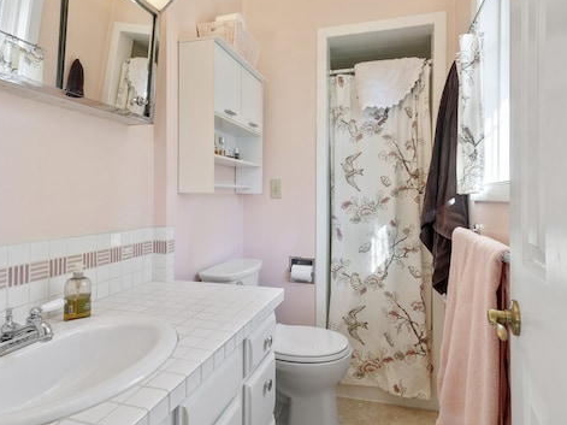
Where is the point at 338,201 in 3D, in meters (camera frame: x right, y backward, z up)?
(0.36, -2.09, 0.07)

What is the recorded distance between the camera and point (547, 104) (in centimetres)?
49

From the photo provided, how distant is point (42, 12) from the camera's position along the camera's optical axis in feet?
2.97

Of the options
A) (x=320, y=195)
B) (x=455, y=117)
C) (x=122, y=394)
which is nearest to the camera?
(x=122, y=394)

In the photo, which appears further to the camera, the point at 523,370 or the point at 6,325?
the point at 6,325

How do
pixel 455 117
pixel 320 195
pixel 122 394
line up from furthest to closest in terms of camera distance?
1. pixel 320 195
2. pixel 455 117
3. pixel 122 394

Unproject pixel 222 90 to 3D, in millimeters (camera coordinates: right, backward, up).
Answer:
(-287, -1532, 574)

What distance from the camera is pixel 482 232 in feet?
4.15

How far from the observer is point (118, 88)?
1163mm

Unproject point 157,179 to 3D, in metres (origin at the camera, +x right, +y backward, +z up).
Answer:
(-0.56, -1.46, 0.15)

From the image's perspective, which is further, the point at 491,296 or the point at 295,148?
the point at 295,148

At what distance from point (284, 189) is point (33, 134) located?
1.37 m

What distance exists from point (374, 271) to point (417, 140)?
0.83m

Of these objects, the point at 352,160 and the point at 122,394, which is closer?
the point at 122,394

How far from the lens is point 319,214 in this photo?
2047 millimetres

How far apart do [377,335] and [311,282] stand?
51 centimetres

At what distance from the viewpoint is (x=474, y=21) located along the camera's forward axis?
135cm

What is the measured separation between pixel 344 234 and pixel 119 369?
1.49 m

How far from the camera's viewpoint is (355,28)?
6.42 ft

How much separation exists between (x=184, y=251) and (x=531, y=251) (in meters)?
1.37

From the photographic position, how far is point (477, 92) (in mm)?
1235

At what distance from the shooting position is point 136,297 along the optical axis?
121cm

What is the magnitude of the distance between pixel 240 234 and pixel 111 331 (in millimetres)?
1266
